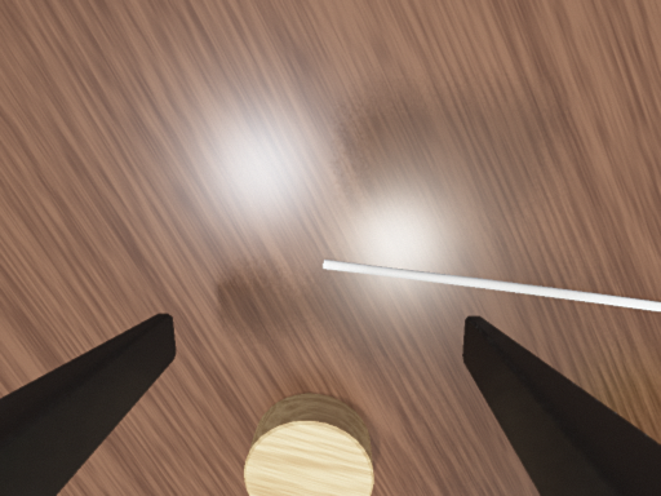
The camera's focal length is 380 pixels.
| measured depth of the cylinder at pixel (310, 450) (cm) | 15 |
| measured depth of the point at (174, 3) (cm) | 13 |
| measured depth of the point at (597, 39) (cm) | 13 |
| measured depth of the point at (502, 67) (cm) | 13 |
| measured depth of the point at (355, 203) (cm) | 15 |
